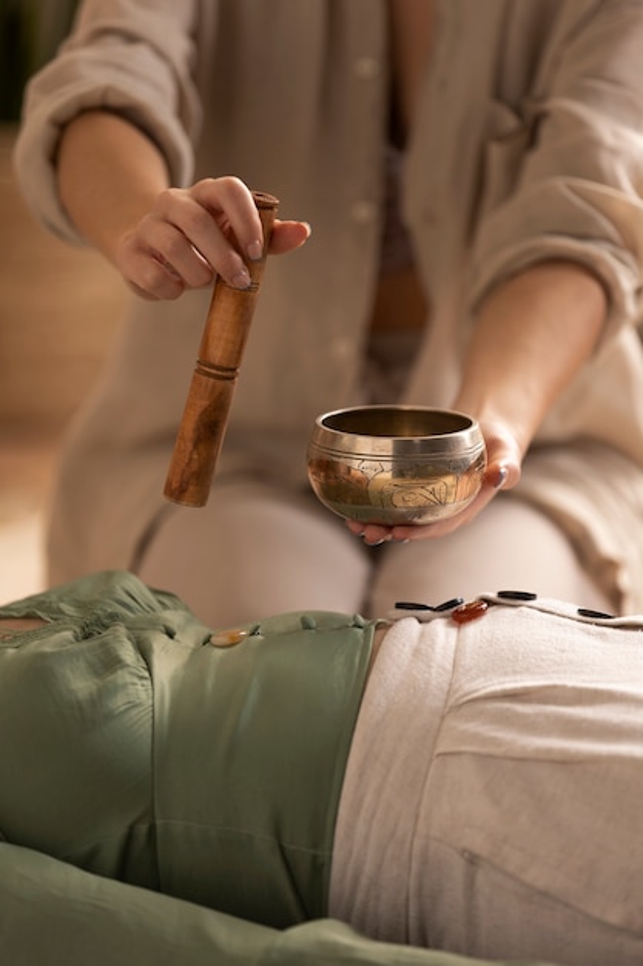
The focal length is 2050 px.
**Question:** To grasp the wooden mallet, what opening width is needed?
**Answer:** Around 2.4 cm across.

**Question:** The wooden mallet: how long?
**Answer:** It measures roughly 18.5 cm.

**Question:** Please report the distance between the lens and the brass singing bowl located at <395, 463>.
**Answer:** About 116.0 cm.

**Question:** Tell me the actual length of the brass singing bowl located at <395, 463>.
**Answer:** Looks like 10.2 cm.

